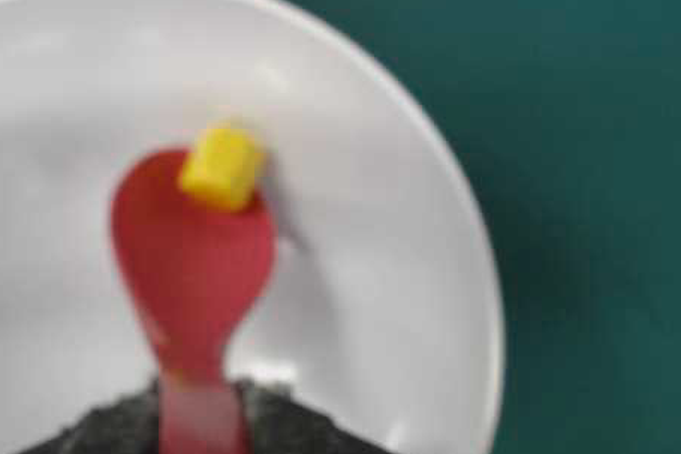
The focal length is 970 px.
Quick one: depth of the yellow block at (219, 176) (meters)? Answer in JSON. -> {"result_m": 0.21}
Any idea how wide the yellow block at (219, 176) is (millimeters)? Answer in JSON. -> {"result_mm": 16}
